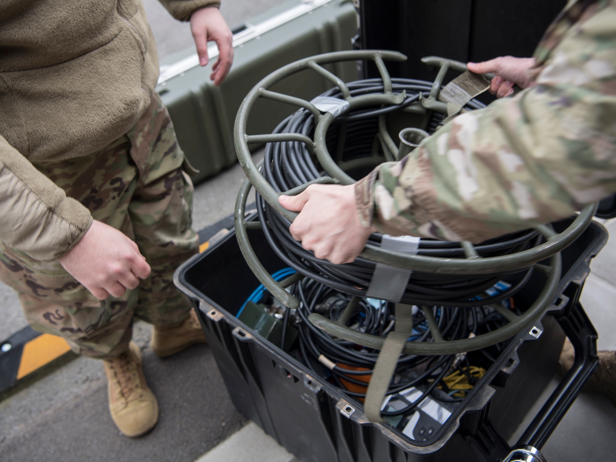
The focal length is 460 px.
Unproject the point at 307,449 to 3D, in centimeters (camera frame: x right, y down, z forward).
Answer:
(0, 58, 123)

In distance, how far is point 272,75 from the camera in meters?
0.98

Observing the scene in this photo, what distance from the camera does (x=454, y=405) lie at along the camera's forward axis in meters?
1.13

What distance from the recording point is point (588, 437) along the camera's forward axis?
1.29m

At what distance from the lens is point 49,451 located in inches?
57.1

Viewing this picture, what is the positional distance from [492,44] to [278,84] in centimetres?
108

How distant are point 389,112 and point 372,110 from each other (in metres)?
0.04

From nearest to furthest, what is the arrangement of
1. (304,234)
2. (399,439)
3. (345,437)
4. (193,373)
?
(304,234) < (399,439) < (345,437) < (193,373)

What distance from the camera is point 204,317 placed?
113cm

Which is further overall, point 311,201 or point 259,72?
point 259,72

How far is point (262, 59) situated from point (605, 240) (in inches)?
61.6

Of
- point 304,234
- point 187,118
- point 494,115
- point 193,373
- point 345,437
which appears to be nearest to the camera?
point 494,115

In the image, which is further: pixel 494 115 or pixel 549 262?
pixel 549 262

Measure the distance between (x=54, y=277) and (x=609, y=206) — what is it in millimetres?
1290

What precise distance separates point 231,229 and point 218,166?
0.97 m

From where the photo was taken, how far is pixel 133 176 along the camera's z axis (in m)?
1.20

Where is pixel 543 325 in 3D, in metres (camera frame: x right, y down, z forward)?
(0.52, 0.21, 1.01)

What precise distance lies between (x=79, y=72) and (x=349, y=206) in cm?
71

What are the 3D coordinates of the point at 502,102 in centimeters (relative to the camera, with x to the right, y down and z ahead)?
(21, -14, 49)

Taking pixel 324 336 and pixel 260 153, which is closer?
pixel 324 336

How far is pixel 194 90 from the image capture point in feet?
6.54

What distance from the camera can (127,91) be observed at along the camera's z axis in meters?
1.03

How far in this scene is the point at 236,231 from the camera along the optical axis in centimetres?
96
